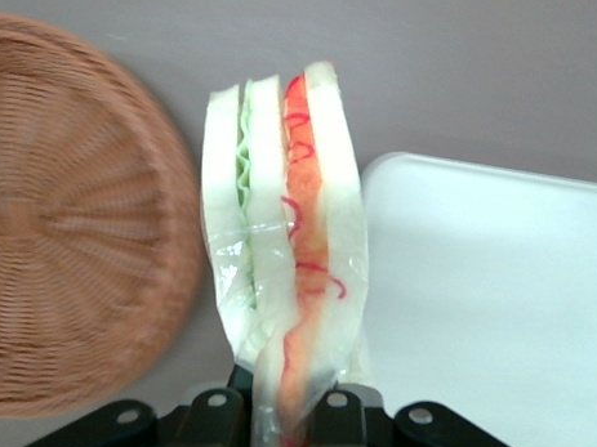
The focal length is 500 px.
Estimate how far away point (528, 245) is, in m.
0.418
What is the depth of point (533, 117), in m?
0.406
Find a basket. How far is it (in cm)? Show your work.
Position in the image: (58, 245)
Edge pixels: (59, 31), (59, 411)
Span in the image = 411 - 31 = 380 px
Physical span: about 27.5 cm
Depth = focal length * physical span / span in the image = 500 * 27.5 / 380 = 36.2 cm
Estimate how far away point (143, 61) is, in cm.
39.1
